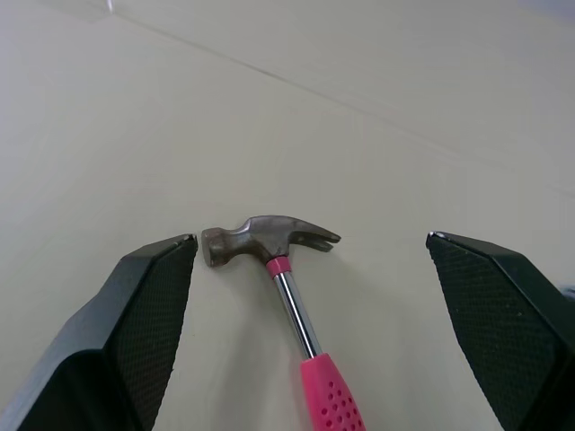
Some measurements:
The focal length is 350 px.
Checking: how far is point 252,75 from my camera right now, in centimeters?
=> About 28.1 cm from the camera.
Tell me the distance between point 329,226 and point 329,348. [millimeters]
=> Best guess: 72 mm.
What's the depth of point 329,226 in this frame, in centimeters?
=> Estimated at 21.1 cm.
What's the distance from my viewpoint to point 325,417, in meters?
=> 0.148 m.
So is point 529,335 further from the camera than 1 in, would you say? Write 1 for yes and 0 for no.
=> 1
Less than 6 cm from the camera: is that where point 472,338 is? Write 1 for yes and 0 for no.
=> 0
